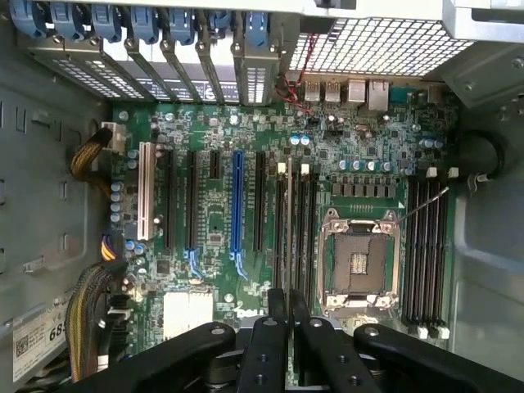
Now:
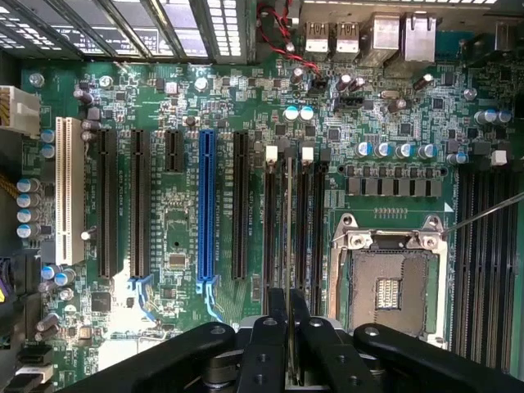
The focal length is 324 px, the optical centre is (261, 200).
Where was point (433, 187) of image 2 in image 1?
[390, 190]
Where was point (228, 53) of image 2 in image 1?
[254, 99]
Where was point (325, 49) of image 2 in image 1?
[317, 98]
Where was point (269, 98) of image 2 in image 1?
[280, 129]
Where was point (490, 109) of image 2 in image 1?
[429, 138]
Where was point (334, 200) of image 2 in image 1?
[323, 199]
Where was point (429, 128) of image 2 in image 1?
[388, 151]
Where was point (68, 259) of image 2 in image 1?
[145, 236]
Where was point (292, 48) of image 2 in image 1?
[296, 97]
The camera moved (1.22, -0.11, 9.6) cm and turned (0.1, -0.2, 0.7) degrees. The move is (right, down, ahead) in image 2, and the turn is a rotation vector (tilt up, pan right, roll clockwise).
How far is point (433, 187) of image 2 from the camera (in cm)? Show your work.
In image 1: (390, 190)
Lens distortion: small
Without the rotation = (390, 190) rotated by (-0.1, 0.2, -0.7) degrees = (391, 189)
Parallax in x = 391 − 433 = -42 px
Pixels from centre = 391 − 261 = 130 px
Depth = (focal length × move right − pixels from centre × move ahead) ÷ parallax = (324 × 1.22 − 130 × 9.6) ÷ (-42) = (395.28 − 1248) ÷ (-42) = -852.72 ÷ (-42) = 20.3 cm
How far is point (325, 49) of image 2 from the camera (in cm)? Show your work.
In image 1: (317, 98)
Lens distortion: small
Without the rotation = (317, 98) rotated by (-0.1, 0.2, -0.7) degrees = (317, 98)
Parallax in y = 98 − 49 = 49 px
Pixels from centre = 98 − 200 = -102 px
Depth = (focal length × move down − pixels from centre × move ahead) ÷ parallax = (324 × (-0.11) − (-102) × 9.6) ÷ 49 = (-35.64 − (-979.2)) ÷ 49 = 943.56 ÷ 49 = 19.3 cm
